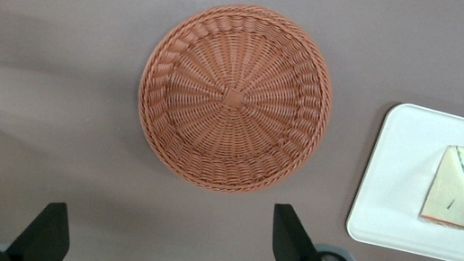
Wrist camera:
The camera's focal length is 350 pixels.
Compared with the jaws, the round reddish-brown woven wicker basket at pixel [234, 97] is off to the right.
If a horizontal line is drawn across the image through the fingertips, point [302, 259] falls below it.
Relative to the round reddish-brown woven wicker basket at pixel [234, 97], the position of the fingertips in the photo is lower.
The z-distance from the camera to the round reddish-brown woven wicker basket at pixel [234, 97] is 568 mm.
